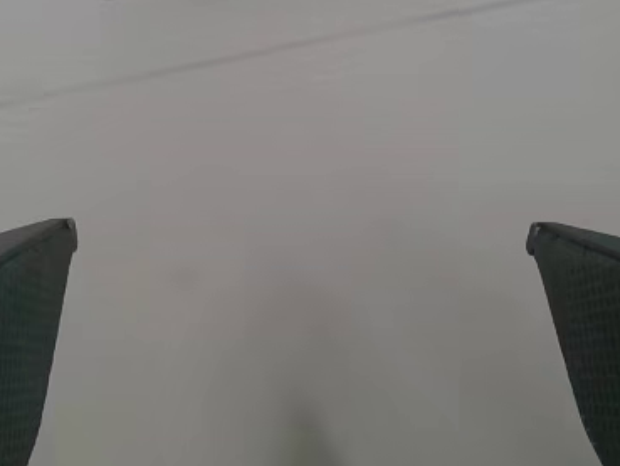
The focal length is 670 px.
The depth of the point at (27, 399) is 7.8 centimeters.
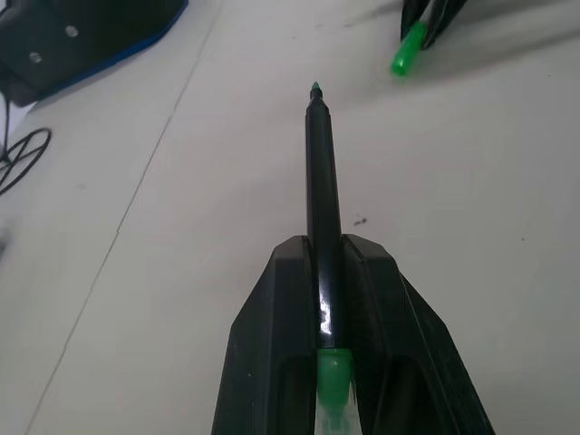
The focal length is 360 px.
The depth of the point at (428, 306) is 6.7 centimeters.
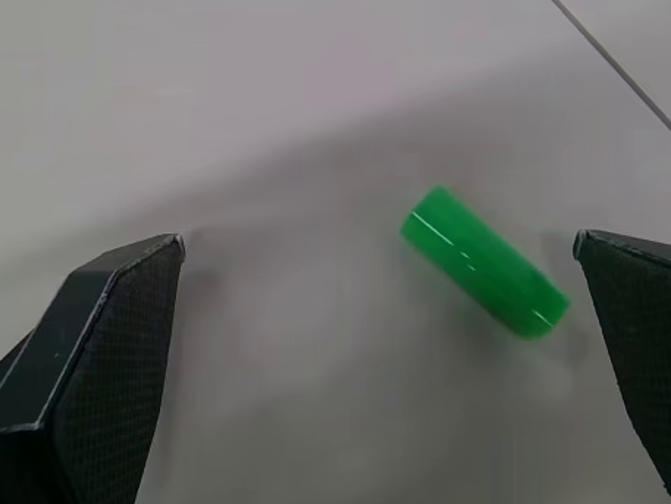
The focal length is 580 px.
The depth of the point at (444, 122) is 13.5 centimeters.
